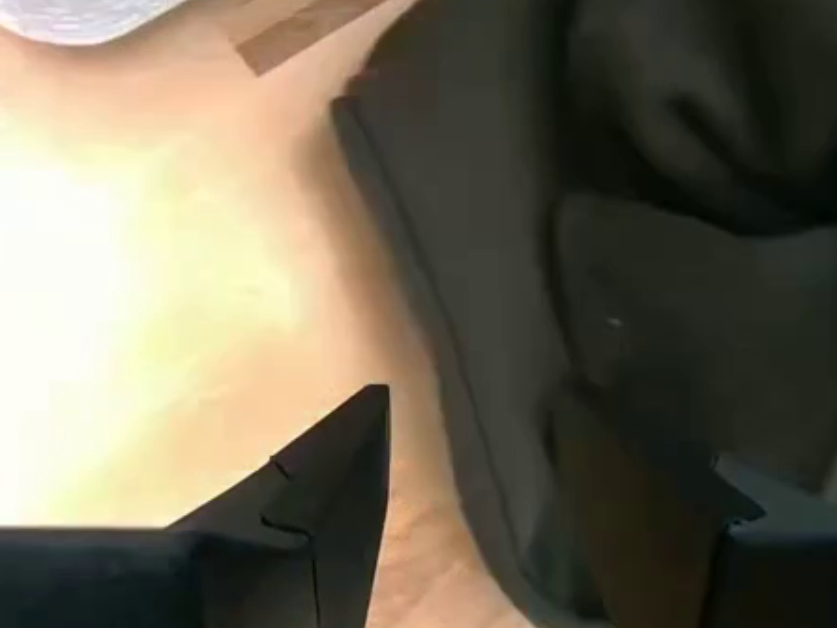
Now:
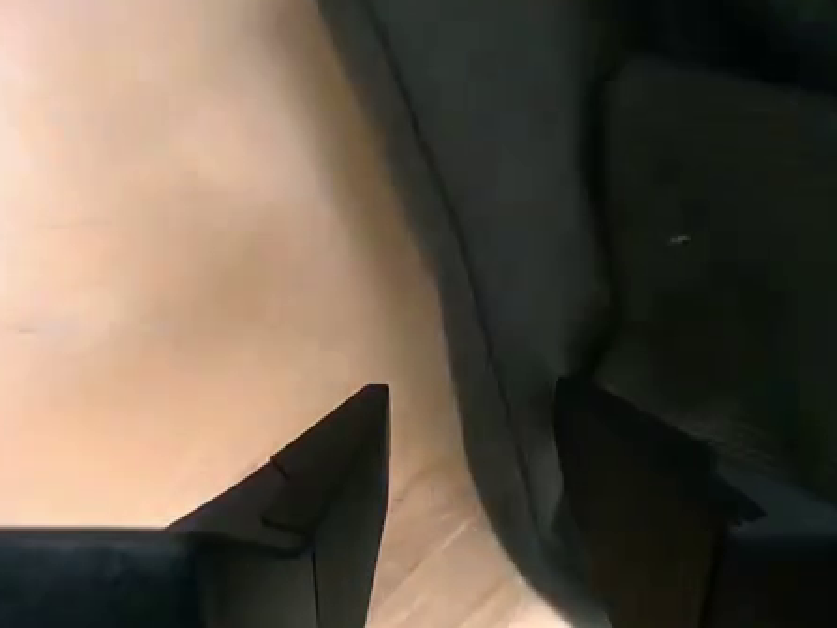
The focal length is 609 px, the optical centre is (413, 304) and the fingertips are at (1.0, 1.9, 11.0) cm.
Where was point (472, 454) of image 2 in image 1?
[464, 496]
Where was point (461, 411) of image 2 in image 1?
[453, 463]
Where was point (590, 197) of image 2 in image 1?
[554, 286]
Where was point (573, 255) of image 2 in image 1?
[543, 332]
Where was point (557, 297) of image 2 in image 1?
[530, 366]
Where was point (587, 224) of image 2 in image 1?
[552, 307]
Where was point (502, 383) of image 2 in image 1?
[487, 438]
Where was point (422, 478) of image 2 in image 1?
[423, 521]
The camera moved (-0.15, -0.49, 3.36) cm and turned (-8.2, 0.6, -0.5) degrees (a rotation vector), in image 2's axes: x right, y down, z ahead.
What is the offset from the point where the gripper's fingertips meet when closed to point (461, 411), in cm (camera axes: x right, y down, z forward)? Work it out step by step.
Same point in image 1: (453, 463)
Lens distortion: small
Corrected for the turn = (453, 463) rotated by (8.2, -0.6, 0.5) degrees = (445, 373)
Disparity in y = 373 - 411 = -38 px
Pixels from centre = 373 - 304 = 69 px
Depth = (focal length · move down - pixels from centre · move ahead) / disparity = (609 · (-0.49) - 69 · 3.36) / (-38) = (-298.41 - 231.84) / (-38) = -530.25 / (-38) = 14.0 cm
Right of the camera = (x - centre x) · depth / focal length = (461 - 413) · 14.0 / 609 = 1.1 cm
Down from the camera = (y - centre y) · depth / focal length = (411 - 304) · 14.0 / 609 = 2.5 cm
Offset = (right, down, depth) - fingertips = (1.1, 2.5, 14.0) - (1.0, 1.9, 11.0) = (0.1, 0.6, 3.0) cm
Between the fingers? no
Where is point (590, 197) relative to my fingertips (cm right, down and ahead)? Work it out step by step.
Same point in image 1: (554, 286)
Lens distortion: small
Corrected for the turn = (554, 286) rotated by (8.2, -0.6, 0.5) degrees = (550, 199)
Disparity in x = 550 - 590 = -40 px
Pixels from centre = 550 - 413 = 137 px
Depth = (focal length · move right - pixels from centre · move ahead) / disparity = (609 · (-0.15) - 137 · 3.36) / (-40) = (-91.35 - 460.32) / (-40) = -551.67 / (-40) = 13.8 cm
Right of the camera = (x - centre x) · depth / focal length = (590 - 413) · 13.8 / 609 = 4.0 cm
Down from the camera = (y - centre y) · depth / focal length = (197 - 304) · 13.8 / 609 = -2.4 cm
Offset = (right, down, depth) - fingertips = (4.0, -2.4, 13.8) - (1.0, 1.9, 11.0) = (3.0, -4.3, 2.8) cm
Between the fingers? no
